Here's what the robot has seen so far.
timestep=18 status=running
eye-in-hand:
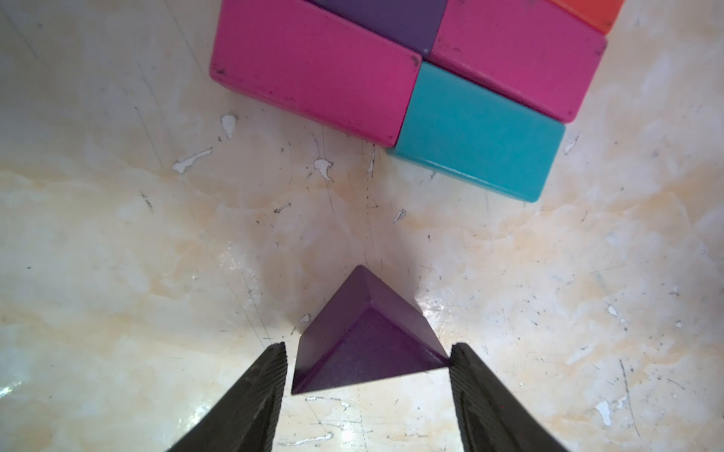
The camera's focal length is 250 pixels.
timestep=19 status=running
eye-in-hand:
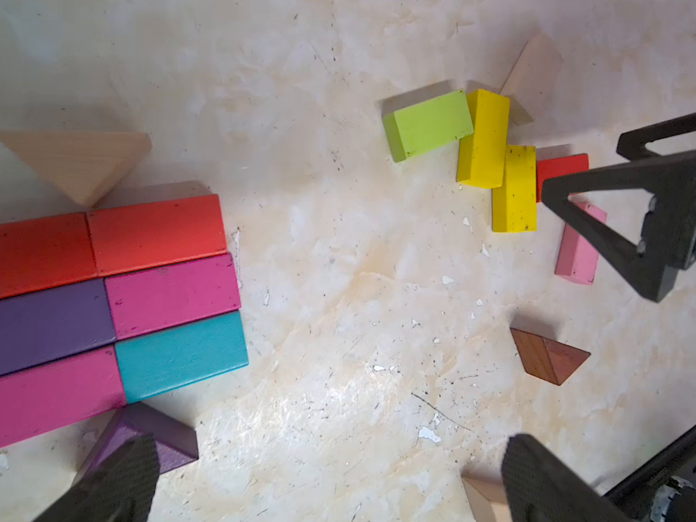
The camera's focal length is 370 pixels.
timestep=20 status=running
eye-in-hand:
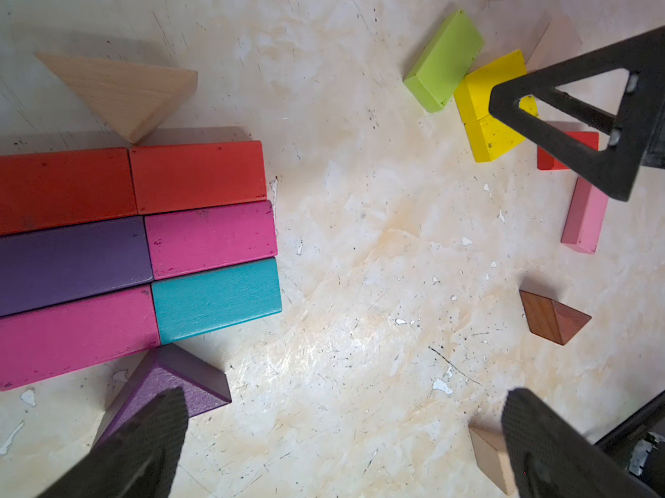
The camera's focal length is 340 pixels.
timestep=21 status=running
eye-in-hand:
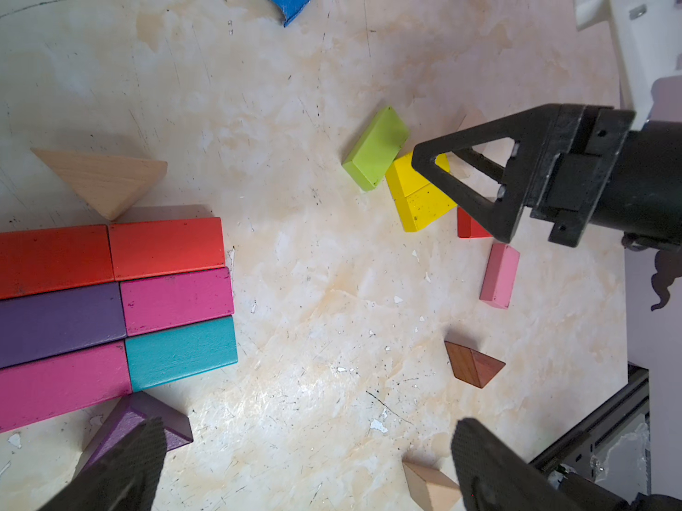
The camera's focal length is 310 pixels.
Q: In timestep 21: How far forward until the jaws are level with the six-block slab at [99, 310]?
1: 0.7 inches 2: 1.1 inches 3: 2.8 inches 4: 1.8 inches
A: 3
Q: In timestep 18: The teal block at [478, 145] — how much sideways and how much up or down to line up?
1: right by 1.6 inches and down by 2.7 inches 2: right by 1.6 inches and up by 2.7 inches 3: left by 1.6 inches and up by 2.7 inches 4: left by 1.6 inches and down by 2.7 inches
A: 2
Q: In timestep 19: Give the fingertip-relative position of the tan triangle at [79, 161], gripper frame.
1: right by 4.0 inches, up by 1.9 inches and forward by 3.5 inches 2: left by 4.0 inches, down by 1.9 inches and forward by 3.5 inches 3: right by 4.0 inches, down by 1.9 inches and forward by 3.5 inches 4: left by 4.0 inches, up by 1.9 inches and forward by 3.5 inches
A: 4
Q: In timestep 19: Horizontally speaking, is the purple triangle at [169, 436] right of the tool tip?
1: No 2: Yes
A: 1
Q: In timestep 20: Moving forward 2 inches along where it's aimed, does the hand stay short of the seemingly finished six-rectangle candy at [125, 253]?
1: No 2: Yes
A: 2
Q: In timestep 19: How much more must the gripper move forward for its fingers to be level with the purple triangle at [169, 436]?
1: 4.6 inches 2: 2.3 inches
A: 2
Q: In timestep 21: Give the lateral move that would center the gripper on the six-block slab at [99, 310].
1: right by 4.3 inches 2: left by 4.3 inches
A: 2
